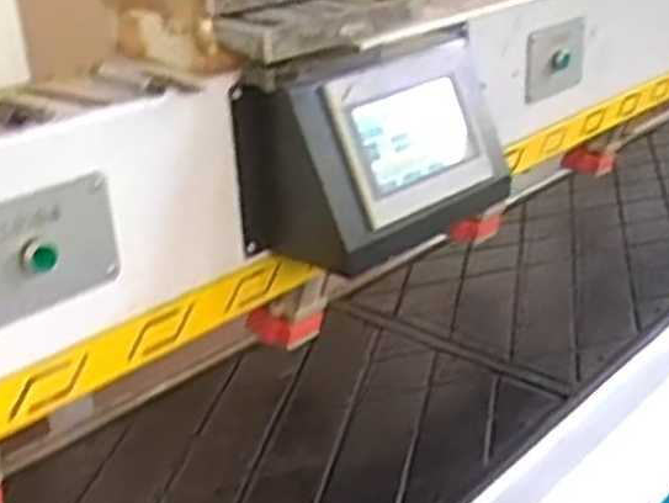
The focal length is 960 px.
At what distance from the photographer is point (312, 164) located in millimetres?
921

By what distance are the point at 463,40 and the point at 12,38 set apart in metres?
1.219

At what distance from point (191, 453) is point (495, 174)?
0.501 meters

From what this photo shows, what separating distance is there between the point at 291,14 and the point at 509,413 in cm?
57.8

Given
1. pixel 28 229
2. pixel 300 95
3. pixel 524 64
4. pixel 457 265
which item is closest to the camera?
pixel 28 229

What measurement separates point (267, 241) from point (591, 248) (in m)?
0.869

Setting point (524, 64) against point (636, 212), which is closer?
point (524, 64)

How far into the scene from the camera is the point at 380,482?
111.5 centimetres

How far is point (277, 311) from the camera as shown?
4.048 feet

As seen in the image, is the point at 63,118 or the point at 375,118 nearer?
the point at 63,118

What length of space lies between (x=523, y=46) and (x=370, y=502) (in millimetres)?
630

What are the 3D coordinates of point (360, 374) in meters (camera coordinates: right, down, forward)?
(0.036, 0.168, 1.305)

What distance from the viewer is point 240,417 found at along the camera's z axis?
125.4cm

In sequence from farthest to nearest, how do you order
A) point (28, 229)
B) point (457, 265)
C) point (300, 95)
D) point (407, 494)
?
point (457, 265), point (407, 494), point (300, 95), point (28, 229)

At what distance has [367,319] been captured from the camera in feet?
4.769

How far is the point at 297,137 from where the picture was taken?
914mm

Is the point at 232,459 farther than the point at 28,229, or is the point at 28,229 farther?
the point at 232,459

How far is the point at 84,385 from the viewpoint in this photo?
2.823 feet

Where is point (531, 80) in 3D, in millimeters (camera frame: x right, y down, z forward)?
(274, -237, 1315)

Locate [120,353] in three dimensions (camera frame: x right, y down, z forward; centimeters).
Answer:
(-19.4, 9.2, 88.1)

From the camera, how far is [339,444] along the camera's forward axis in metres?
1.172

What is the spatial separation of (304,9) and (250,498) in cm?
52.5

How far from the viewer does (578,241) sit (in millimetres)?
1694
